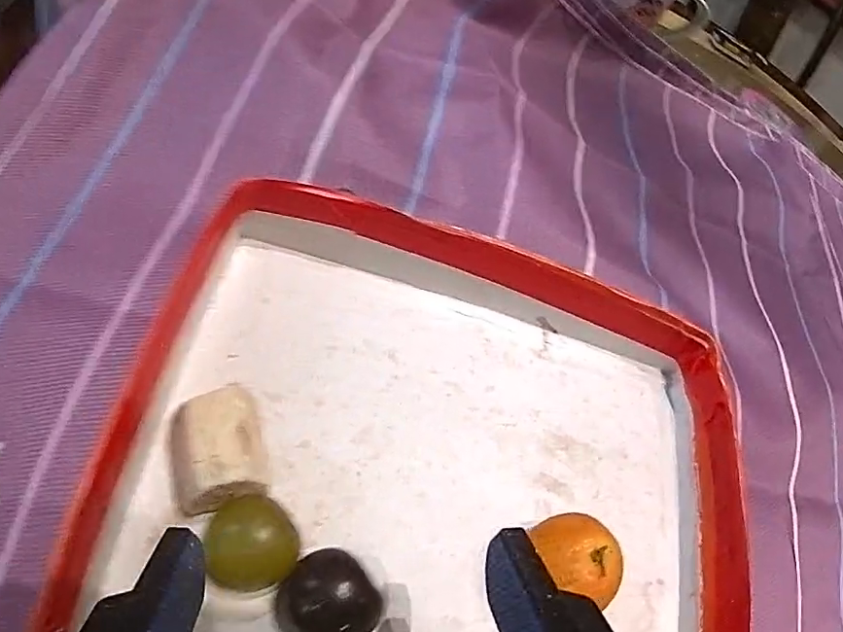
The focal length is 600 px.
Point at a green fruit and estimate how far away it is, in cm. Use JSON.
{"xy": [249, 544], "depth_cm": 15.0}
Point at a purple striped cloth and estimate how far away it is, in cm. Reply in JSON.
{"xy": [410, 60], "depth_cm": 27.4}
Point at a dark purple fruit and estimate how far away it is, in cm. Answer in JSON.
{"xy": [330, 605], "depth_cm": 14.7}
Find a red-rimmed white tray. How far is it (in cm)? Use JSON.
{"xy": [443, 385], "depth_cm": 20.8}
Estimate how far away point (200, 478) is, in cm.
15.2
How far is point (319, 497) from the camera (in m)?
0.181
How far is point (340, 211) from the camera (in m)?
0.207
